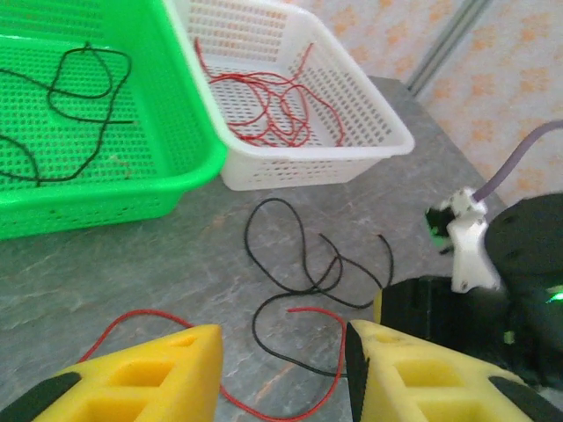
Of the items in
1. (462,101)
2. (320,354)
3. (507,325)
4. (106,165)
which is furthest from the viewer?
(462,101)

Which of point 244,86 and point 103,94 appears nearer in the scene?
point 103,94

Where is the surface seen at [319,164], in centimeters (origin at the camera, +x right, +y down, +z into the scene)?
(4.9, -5.4, 40.1)

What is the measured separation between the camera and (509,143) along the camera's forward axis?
0.69 metres

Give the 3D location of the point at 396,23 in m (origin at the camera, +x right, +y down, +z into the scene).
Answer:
(0.241, -0.381, 0.693)

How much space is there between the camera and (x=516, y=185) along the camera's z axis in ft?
2.25

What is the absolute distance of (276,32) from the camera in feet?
1.93

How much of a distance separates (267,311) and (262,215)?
120mm

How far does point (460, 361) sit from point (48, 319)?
1.001 ft

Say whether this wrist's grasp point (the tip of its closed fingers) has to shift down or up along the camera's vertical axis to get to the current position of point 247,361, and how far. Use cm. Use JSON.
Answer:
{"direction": "down", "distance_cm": 9.9}

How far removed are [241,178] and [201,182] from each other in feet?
0.31

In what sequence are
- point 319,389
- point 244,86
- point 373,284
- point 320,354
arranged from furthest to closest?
point 244,86
point 373,284
point 320,354
point 319,389

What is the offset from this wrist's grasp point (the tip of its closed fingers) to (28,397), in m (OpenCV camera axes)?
(-0.043, -0.003, -0.035)

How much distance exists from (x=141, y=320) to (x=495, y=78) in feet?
2.57

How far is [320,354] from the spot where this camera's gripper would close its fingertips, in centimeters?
26.7

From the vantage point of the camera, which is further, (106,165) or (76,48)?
(76,48)

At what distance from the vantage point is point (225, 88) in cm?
53.6

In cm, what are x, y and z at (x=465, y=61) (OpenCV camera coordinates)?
(41.1, -32.7, 74.8)

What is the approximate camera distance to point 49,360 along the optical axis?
257 mm

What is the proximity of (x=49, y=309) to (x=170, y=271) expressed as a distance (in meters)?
0.10

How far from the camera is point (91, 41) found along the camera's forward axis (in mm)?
481

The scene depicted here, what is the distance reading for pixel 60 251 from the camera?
1.008 ft

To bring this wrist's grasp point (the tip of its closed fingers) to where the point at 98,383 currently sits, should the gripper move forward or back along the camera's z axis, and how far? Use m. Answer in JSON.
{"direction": "back", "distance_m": 0.031}

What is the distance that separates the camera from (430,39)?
759 mm

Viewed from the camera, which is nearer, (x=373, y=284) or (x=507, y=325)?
(x=507, y=325)

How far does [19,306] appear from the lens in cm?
27.2

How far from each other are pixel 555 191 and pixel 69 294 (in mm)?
772
